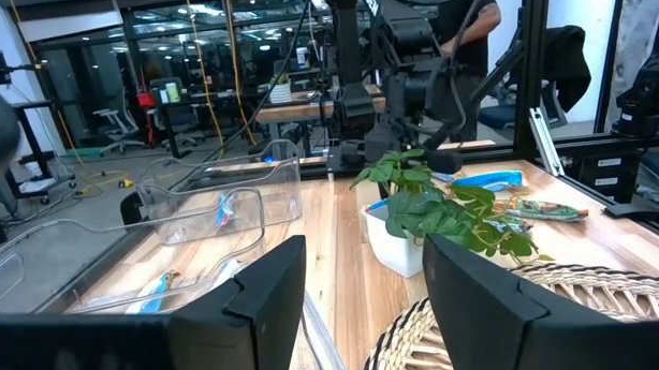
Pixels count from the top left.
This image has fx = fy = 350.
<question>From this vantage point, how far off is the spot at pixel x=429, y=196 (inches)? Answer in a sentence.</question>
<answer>The camera sees the spot at pixel x=429, y=196 at a depth of 13.8 inches.</answer>
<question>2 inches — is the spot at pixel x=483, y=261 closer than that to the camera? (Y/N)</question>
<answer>N.</answer>
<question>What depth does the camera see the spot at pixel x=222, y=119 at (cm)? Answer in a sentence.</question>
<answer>The estimated depth of the spot at pixel x=222, y=119 from the camera is 418.6 centimeters.</answer>
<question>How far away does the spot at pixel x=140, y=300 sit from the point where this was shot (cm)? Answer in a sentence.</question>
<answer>The spot at pixel x=140, y=300 is at a depth of 40.5 centimeters.</answer>
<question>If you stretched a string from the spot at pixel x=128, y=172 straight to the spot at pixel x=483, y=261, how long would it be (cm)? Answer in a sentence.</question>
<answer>Going straight from the spot at pixel x=128, y=172 to the spot at pixel x=483, y=261 covers 437.8 centimeters.</answer>
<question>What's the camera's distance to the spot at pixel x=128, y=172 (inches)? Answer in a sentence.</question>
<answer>The depth of the spot at pixel x=128, y=172 is 151.0 inches.</answer>
